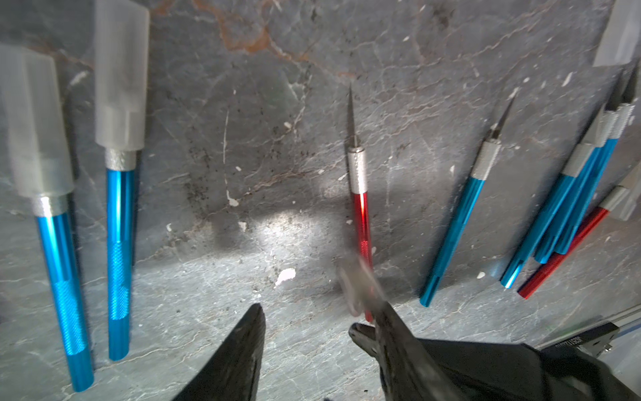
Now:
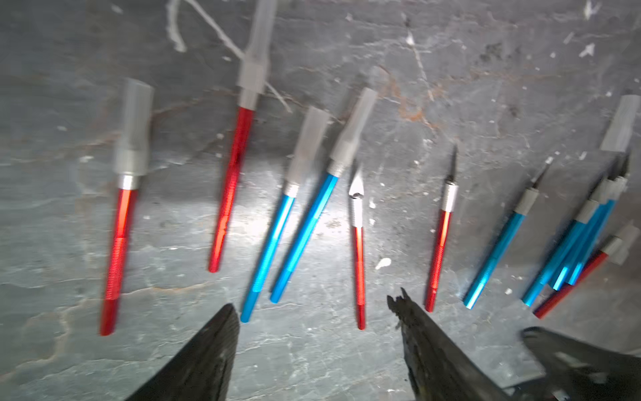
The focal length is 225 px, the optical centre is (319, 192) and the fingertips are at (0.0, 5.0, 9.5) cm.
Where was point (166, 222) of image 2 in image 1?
out of view
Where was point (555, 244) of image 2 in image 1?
[537, 209]
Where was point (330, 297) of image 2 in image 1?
[218, 331]
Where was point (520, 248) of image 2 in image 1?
[489, 222]
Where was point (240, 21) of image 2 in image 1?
out of view
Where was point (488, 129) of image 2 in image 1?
[402, 52]
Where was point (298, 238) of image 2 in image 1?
[110, 269]
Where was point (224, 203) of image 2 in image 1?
out of view
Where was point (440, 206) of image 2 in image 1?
[349, 186]
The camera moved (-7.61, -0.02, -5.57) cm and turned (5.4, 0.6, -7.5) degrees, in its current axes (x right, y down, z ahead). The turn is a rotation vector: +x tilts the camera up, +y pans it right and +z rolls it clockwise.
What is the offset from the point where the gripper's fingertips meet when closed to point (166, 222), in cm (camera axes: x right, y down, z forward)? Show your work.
Match in image 1: out of view, so can't triangulate
Estimated depth ≈ 12.7 cm
Right of the camera = (x - centre x) * depth / focal length = (166 - 319) * 12.7 / 225 = -8.6 cm
Down from the camera = (y - centre y) * depth / focal length = (222 - 192) * 12.7 / 225 = 1.7 cm
From the fingertips = (right, down, depth) - fingertips = (-8.6, 1.7, 12.7) - (0.0, 5.0, 9.5) = (-8.6, -3.3, 3.2) cm
Is that point where the fingertips would close? no
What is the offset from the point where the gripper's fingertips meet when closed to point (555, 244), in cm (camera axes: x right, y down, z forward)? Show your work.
Match in image 1: (537, 209)
Lens distortion: small
Corrected for the turn = (537, 209) rotated by (-5.4, -0.6, 7.5) degrees = (531, 259)
Shift in x = 531 - 555 = -24 px
Pixels from centre = 531 - 319 = 212 px
Depth = (focal length * move right - pixels from centre * move ahead) / shift = (225 * (-7.61) - 212 * (-5.57)) / (-24) = (-1712.25 - (-1180.84)) / (-24) = -531.41 / (-24) = 22.1 cm
Right of the camera ≈ 23.2 cm
Down from the camera ≈ 4.9 cm
From the fingertips = (right, down, depth) - fingertips = (23.2, 4.9, 22.1) - (0.0, 5.0, 9.5) = (23.2, -0.1, 12.6) cm
Is that point where the fingertips would close? no
